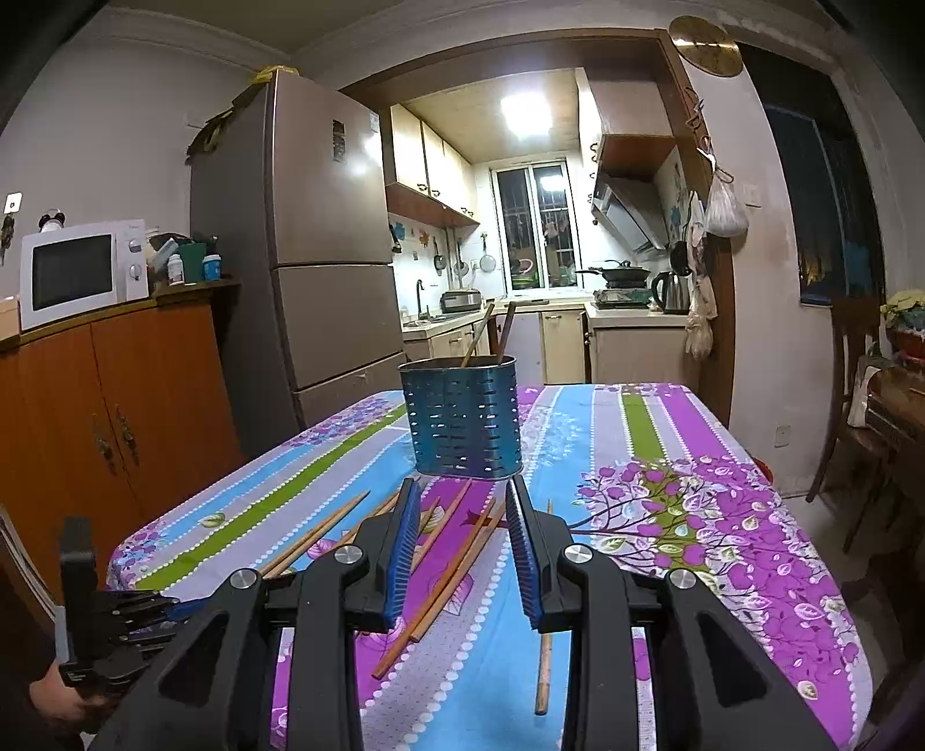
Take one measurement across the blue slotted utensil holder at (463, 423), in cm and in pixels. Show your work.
Physical span ≈ 13.6 cm
Edge pixels: (409, 422), (517, 415)
Apparent span = √((517 − 409)² + (422 − 415)²) = 108 px
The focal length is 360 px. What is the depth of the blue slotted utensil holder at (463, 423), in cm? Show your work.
Depth = focal length × physical span / apparent span = 360 × 13.6 / 108 = 45.3 cm
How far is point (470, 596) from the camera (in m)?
0.244
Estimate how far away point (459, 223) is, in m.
3.132
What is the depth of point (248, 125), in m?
0.741
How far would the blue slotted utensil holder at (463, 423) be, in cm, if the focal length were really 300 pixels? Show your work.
Depth = focal length × physical span / apparent span = 300 × 13.6 / 108 = 37.8 cm
